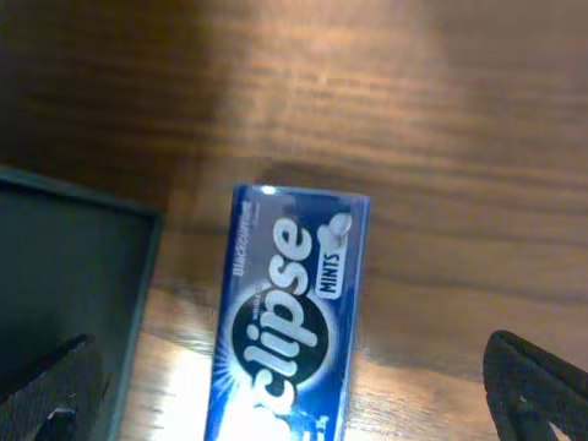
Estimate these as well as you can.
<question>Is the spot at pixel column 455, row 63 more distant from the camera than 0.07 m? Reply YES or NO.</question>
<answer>YES</answer>
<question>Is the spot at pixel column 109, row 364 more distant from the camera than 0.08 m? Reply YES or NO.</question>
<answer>YES</answer>
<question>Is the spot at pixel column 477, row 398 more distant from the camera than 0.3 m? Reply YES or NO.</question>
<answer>NO</answer>
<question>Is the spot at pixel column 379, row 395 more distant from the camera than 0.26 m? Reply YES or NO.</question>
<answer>NO</answer>
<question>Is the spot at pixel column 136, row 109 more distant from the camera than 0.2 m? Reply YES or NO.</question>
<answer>NO</answer>
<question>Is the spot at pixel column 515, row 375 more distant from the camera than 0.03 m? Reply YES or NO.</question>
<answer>YES</answer>
